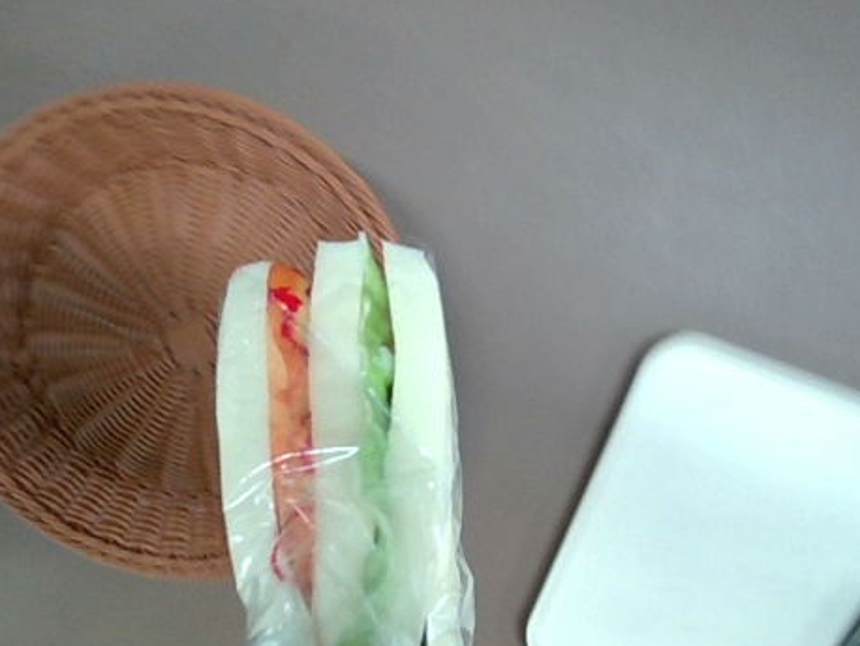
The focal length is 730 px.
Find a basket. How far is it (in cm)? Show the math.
Position in the image: (94, 312)
Endpoints: (22, 517), (230, 94)
Span in the image = √((230 − 22)² + (517 − 94)²) = 471 px
Actual span ≈ 28.3 cm
Depth = focal length × actual span / span in the image = 730 × 28.3 / 471 = 43.9 cm
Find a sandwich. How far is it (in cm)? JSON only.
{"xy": [335, 481], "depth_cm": 13.6}
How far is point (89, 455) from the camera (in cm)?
48.4
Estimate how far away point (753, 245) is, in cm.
47.5
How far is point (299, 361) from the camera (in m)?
0.15
